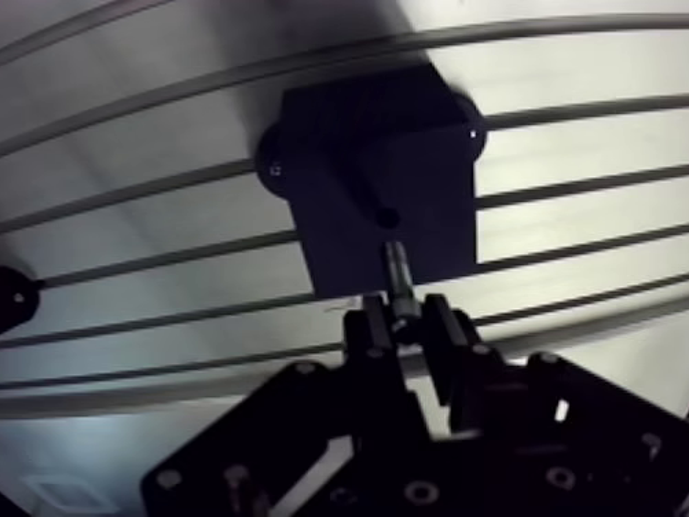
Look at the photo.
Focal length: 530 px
the metal bolt at (395, 266) depth estimate (centimeters) ... 19.4
viewer distance to the surface at (299, 187) (centimeters) ... 20.0
spatial distance the surface at (17, 98) to the metal bolt at (395, 266) (centimeters) ... 21.2
farther from lens, the surface at (674, 153) or the surface at (495, 46) ... surface at (674, 153)
